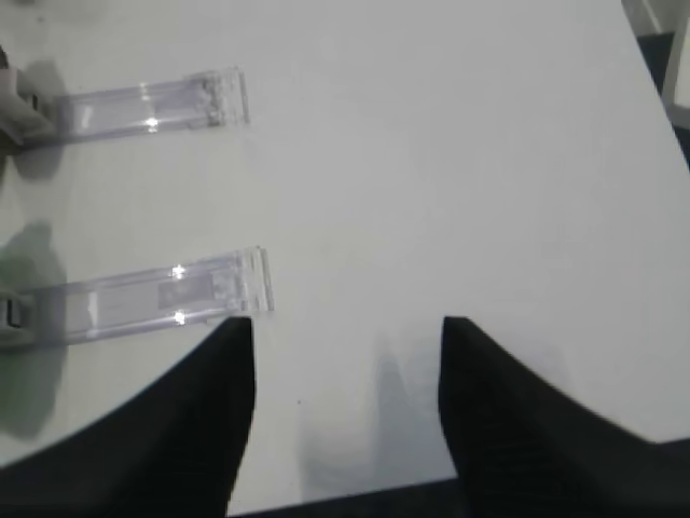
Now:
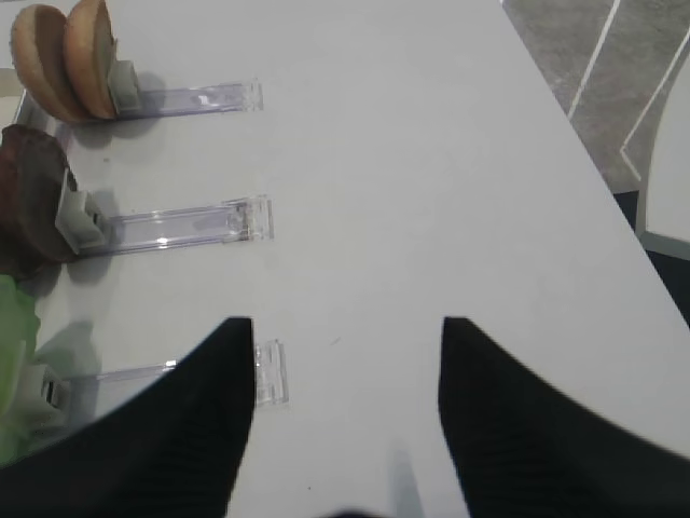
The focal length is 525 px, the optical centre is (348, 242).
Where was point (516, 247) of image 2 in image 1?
[530, 132]
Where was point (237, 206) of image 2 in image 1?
[204, 83]
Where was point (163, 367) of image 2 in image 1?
[134, 274]
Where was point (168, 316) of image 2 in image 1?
[135, 218]
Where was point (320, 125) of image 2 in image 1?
out of view
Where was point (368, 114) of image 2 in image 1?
out of view
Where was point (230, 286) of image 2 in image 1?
[202, 182]
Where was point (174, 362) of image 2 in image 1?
[145, 270]
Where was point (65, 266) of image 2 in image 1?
[10, 159]
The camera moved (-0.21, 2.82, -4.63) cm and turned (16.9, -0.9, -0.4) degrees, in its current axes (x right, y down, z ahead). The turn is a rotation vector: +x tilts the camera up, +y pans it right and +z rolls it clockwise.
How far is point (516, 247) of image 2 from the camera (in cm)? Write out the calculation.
Match in image 1: (530, 132)
Lens distortion: small
Corrected for the turn = (530, 132) rotated by (-16.9, 0.9, 0.4) degrees = (536, 290)
Parallax in y = 290 - 247 = 43 px
Pixels from centre = 290 - 242 = 48 px
Depth = (focal length * move down - pixels from centre * move ahead) / parallax = (525 * 2.82 - 48 * (-4.63)) / 43 = (1480.5 - (-222.24)) / 43 = 1702.74 / 43 = 39.6 cm
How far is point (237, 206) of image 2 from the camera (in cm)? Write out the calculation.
Match in image 1: (204, 83)
Lens distortion: small
Corrected for the turn = (204, 83) rotated by (-16.9, 0.9, 0.4) degrees = (219, 242)
Parallax in y = 242 - 206 = 36 px
Pixels from centre = 242 - 242 = 0 px
Depth = (focal length * move down - pixels from centre * move ahead) / parallax = (525 * 2.82 - 0 * (-4.63)) / 36 = (1480.5 - 0) / 36 = 1480.5 / 36 = 41.1 cm
